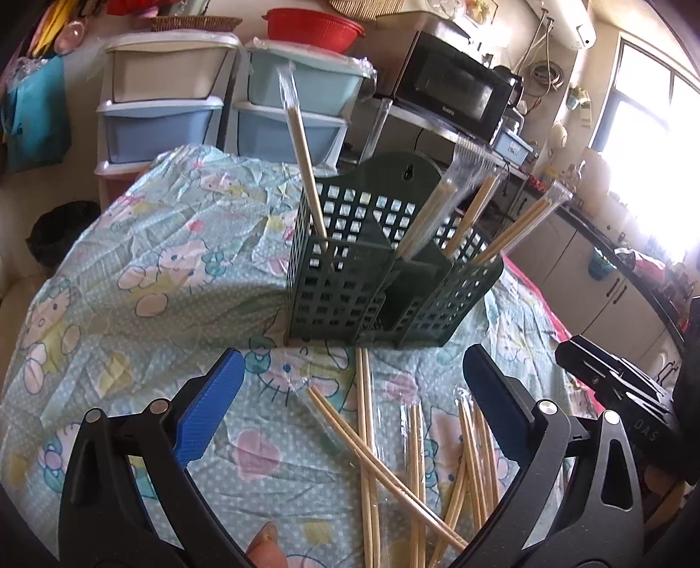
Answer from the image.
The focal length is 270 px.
Question: From this vantage point, how far off is the point at [306, 101]? In millimetres, please.
Answer: 566

Question: Which one is deeper in the image, the point at [536, 241] or the point at [487, 367]?
Answer: point at [536, 241]

Question: Need depth of the point at [328, 251] from the camera. In millimetres, please.
Answer: 169

Question: between the point at [286, 61] and the point at [345, 376] which is further from camera
Answer: point at [286, 61]

Question: In the actual world, the point at [328, 251] is how far from the point at [286, 61]? In millimetres, please.
Answer: 571

Question: The point at [306, 101] to the point at [536, 241], how far? In millimetres, please.
Answer: 1437

Question: I'd like the distance from the camera to the point at [186, 139]. In millimetres, please.
Answer: 500

